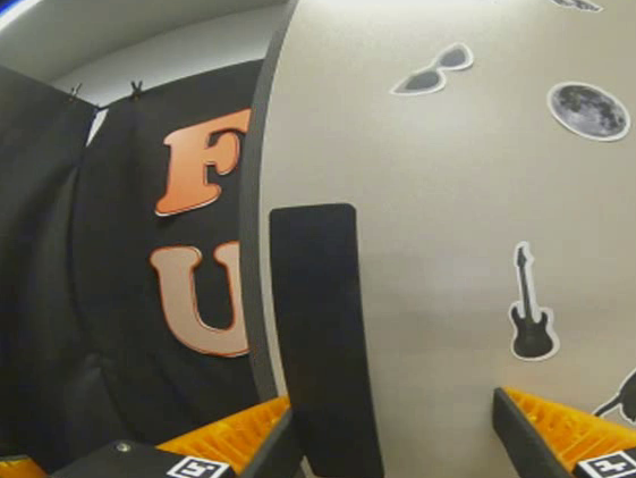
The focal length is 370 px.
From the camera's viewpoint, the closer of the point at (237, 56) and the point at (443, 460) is the point at (443, 460).
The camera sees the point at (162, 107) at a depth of 100.2 cm.
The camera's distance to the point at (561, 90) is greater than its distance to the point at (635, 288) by 3.0 cm.
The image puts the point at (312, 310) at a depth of 12.4 cm.
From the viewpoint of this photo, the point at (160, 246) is 87.2 cm away.
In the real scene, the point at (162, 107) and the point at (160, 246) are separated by 50.9 cm, point to point.
